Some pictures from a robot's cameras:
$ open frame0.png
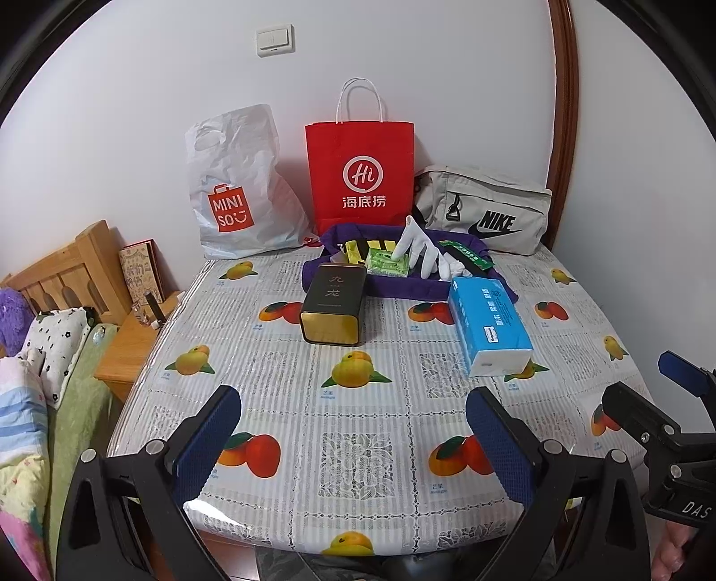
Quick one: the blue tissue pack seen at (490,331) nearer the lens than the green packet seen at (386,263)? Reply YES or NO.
YES.
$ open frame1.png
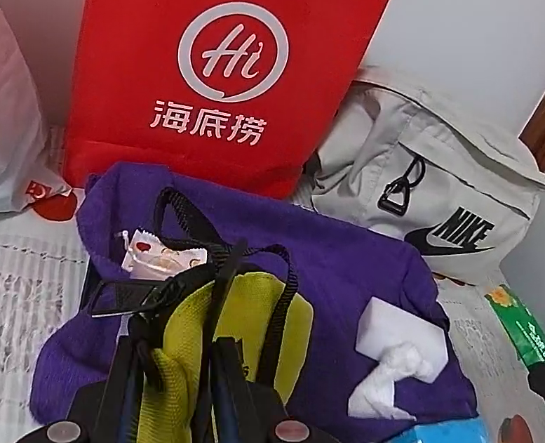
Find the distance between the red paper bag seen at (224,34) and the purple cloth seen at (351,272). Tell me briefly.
10.0 in or so.
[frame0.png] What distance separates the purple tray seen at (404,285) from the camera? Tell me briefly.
Close to 17.7 in.
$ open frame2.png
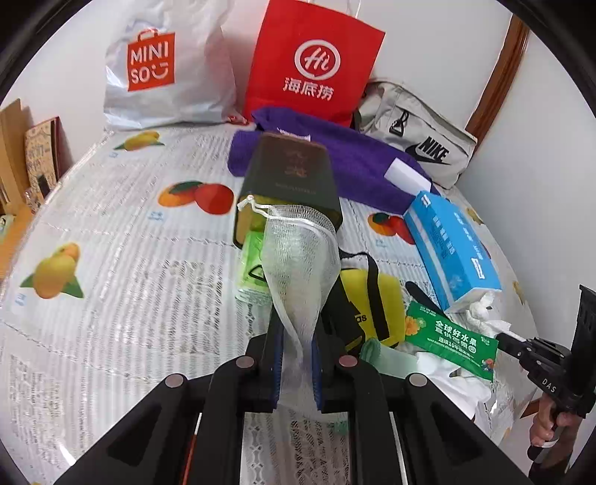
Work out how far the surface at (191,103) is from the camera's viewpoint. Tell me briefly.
About 10.9 in from the camera.
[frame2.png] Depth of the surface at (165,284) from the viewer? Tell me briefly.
Close to 6.1 in.
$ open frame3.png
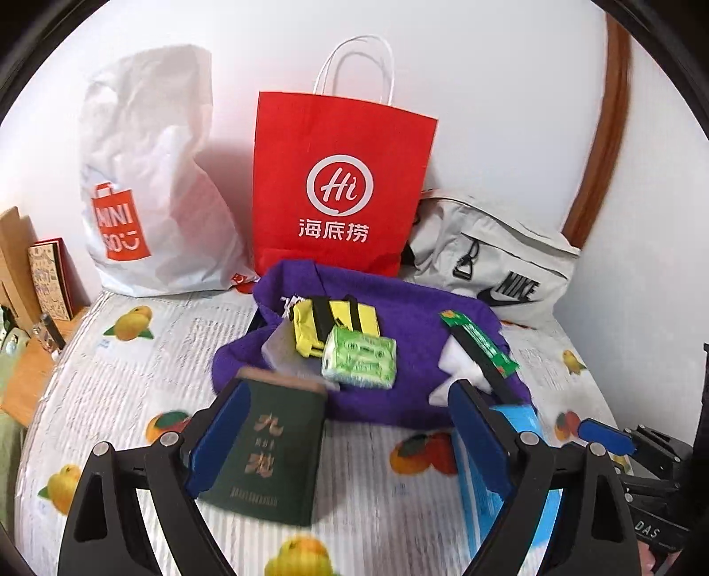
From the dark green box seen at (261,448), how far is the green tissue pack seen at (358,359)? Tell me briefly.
Close to 5.4 in.
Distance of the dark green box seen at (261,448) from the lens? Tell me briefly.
Its depth is about 6.5 in.
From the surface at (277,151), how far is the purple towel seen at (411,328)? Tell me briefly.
It's about 11.6 in.
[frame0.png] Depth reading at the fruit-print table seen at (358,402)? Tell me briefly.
Looks like 12.5 in.
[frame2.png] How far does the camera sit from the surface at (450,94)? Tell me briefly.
That's 17.4 in.
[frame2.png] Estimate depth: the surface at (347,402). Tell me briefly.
Approximately 2.5 in.
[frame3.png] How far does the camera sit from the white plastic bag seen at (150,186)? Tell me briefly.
8.1 in.
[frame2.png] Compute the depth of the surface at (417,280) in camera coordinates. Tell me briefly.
Looks like 9.3 in.
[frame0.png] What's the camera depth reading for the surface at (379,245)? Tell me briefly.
Roughly 21.6 in.
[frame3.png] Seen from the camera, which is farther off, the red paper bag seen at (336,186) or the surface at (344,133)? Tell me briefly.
The red paper bag seen at (336,186), I'd say.
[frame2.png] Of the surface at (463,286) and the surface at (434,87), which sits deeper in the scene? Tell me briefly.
The surface at (434,87) is the farther one.
